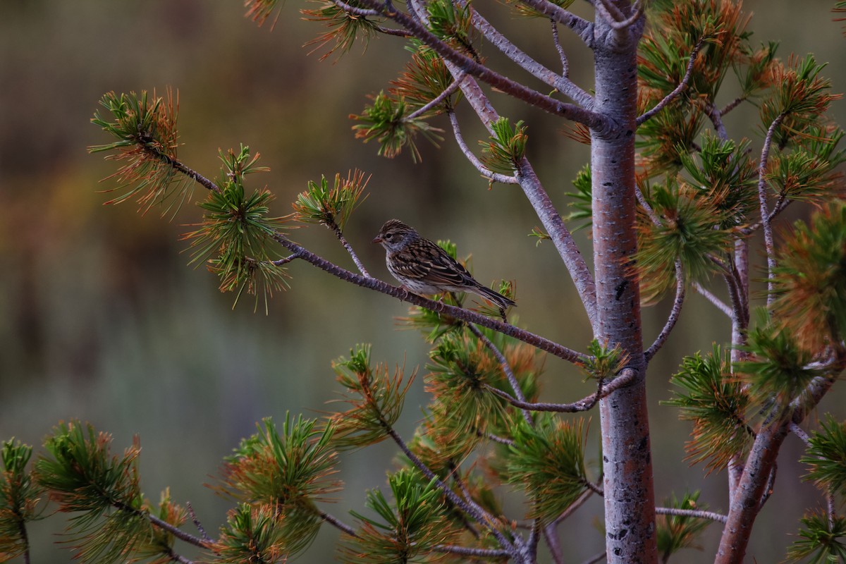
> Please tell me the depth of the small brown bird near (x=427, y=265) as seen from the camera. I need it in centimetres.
87.5 cm or so.
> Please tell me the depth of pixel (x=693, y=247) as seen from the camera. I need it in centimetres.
55.7 cm or so.
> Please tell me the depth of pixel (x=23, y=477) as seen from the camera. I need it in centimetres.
67.6 cm or so.
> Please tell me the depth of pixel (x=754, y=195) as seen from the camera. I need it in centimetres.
64.7 cm or so.
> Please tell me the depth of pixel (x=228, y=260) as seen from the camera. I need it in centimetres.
58.1 cm or so.
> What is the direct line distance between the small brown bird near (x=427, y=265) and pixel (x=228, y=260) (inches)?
It's about 12.4 in.
